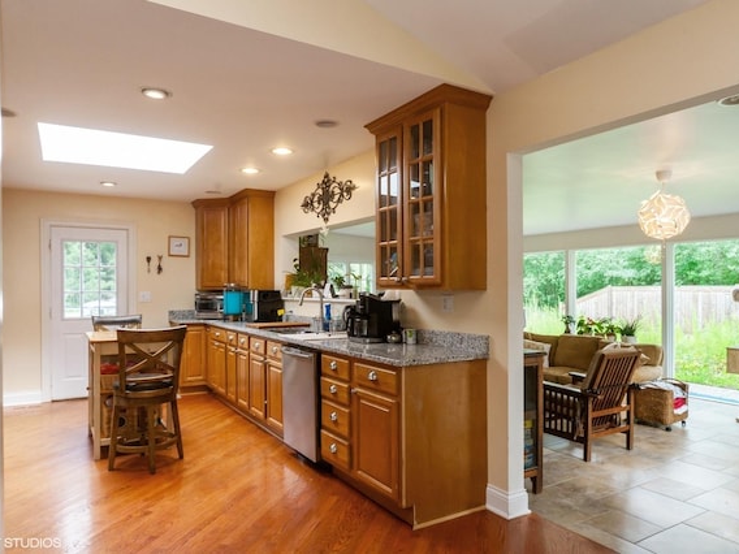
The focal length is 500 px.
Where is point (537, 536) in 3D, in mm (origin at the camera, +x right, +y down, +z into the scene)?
(865, 1332, 2580)

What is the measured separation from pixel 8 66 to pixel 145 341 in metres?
1.79

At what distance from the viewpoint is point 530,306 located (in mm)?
9047

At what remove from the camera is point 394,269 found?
3.27 metres

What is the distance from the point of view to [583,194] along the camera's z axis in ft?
17.8

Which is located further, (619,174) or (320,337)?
(619,174)

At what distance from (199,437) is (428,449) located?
2360 mm

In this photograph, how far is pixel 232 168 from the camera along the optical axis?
4.63 metres

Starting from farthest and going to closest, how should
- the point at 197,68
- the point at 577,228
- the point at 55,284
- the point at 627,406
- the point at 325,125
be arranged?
the point at 577,228 → the point at 55,284 → the point at 627,406 → the point at 325,125 → the point at 197,68

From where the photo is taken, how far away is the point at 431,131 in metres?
2.94

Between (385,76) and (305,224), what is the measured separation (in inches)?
100

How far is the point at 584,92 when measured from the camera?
2411 mm

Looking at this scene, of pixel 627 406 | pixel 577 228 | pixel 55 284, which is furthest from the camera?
pixel 577 228

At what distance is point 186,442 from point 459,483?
2377mm

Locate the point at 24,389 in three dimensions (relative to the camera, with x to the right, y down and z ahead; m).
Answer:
(-3.78, 1.23, 5.52)

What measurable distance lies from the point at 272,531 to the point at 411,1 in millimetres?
2767

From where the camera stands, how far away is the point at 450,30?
253cm

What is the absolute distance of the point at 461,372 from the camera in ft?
9.34

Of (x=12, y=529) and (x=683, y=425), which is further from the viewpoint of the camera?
(x=683, y=425)

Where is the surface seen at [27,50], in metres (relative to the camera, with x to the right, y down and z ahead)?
(-1.59, -1.06, 2.34)

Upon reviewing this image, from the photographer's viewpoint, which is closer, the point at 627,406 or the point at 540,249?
the point at 627,406

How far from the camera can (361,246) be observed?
7461 mm

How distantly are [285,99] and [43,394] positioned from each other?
4712 millimetres
